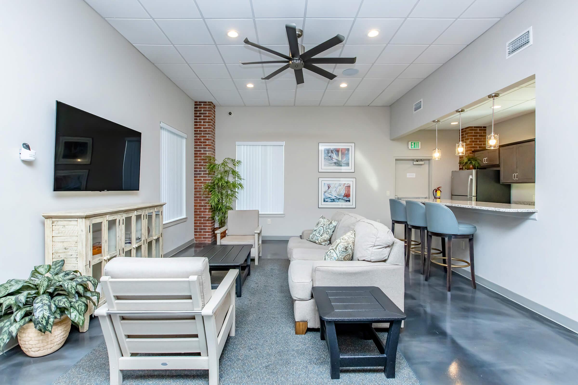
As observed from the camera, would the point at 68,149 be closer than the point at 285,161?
Yes

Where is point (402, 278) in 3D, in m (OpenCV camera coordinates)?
(0.98, 0.75, 2.29)

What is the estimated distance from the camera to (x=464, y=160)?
19.8ft

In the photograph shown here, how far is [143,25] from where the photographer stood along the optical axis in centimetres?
312

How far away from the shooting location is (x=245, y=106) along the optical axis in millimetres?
6234

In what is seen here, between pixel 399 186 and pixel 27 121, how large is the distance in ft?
21.3

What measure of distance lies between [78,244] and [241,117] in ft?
15.3

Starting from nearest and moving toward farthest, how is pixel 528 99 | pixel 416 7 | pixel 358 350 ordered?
pixel 358 350, pixel 416 7, pixel 528 99

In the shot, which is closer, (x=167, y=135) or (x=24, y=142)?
(x=24, y=142)

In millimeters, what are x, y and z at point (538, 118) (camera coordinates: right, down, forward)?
(2442, -729, 2582)

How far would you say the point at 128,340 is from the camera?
1631mm

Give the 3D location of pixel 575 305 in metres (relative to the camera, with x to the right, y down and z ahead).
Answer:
(2.45, 0.97, 2.26)

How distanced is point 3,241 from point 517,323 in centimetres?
434

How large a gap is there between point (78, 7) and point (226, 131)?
370 centimetres

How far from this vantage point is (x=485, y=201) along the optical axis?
5527 millimetres

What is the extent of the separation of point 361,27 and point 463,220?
3016mm

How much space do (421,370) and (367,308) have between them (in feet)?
1.93

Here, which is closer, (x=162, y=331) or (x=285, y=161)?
(x=162, y=331)

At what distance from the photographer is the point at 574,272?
2264 millimetres

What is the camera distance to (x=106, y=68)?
3059mm

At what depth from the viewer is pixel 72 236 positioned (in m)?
2.22

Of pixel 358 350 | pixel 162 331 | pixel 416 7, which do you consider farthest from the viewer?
pixel 416 7

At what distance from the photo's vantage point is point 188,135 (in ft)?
18.3
